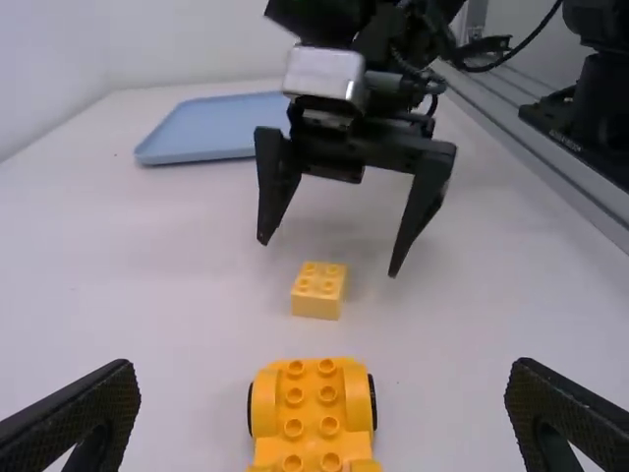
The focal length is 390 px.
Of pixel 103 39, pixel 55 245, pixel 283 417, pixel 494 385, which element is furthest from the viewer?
pixel 103 39

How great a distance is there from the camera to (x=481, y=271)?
28.7 centimetres

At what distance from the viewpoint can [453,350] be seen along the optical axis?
0.755ft

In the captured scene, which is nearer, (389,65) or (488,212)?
(389,65)

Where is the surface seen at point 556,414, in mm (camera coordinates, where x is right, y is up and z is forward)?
(48, -36, 78)

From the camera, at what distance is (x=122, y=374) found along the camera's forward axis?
8.6 centimetres

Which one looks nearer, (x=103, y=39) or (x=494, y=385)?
(x=494, y=385)

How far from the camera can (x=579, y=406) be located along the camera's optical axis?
7.1cm

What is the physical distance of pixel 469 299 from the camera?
0.866 ft

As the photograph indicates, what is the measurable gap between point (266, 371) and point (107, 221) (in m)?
0.274

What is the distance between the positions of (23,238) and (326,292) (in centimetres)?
31.2

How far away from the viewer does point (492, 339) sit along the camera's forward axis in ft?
0.770

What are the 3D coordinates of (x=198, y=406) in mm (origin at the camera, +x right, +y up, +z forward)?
(-68, -91, 209)

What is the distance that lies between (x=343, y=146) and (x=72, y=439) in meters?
0.223

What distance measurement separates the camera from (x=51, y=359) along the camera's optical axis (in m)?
0.241

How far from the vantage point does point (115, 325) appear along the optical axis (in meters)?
0.261

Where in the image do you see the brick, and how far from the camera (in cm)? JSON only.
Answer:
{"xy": [319, 289], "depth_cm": 25.0}

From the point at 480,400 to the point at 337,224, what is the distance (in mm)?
190
